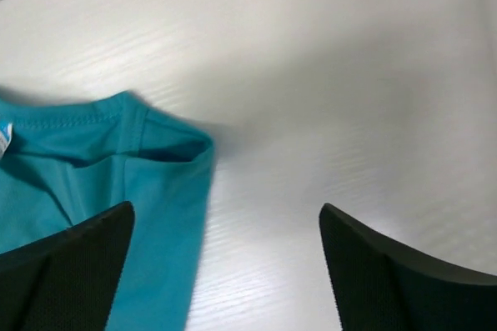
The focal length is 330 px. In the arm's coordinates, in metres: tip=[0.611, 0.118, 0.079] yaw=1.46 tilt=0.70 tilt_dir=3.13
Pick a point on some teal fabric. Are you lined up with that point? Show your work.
Teal fabric: at (76, 160)
Going straight down, the gripper lands at: (237, 182)
Gap right in the image ≈ -0.100 m
Gap up in the image ≈ 0.014 m
Image right, in the arm's axes = (cos(yaw), sin(yaw)) = (cos(1.46), sin(1.46)) = (0.111, 0.994)
Image up, in the arm's axes = (-sin(yaw), cos(yaw)) = (-0.994, 0.111)
Move = gap right × image right + gap up × image up = -0.100 × (0.111, 0.994) + 0.014 × (-0.994, 0.111) = (-0.025, -0.098) m
Goal = tip + move = (0.611, 0.118) + (-0.025, -0.098) = (0.586, 0.020) m
Distance to move = √((-0.025)² + (-0.098)²) = 0.101 m
Lined up (within 0.02 m)? 0.101 ≥ 0.02, so no
